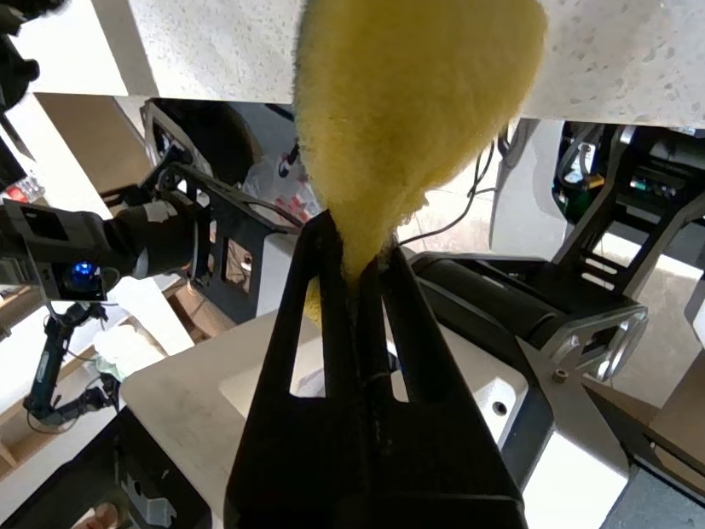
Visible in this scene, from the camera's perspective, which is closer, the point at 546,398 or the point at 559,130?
the point at 546,398

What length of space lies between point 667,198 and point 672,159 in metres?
0.061

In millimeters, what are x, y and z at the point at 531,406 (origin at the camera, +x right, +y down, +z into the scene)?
(130, 105, 423)

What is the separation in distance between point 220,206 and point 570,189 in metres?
0.668

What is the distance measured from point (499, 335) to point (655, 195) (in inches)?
23.31

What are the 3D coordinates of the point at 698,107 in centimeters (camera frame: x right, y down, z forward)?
(11.0, -5.0, 18.8)

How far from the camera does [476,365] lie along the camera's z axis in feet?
1.402

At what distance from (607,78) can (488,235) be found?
990mm

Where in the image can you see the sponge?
[412,93]

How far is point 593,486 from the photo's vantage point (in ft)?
1.286

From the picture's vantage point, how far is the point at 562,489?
1.342 feet

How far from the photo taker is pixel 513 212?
3.627 ft

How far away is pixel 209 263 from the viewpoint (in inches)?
25.64

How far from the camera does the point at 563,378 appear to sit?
432 mm

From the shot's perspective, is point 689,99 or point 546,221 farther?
point 546,221

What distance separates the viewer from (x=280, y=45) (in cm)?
32.2

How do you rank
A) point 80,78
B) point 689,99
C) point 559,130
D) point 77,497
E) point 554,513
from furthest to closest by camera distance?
point 559,130
point 80,78
point 554,513
point 77,497
point 689,99

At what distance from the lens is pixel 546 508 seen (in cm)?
42.6
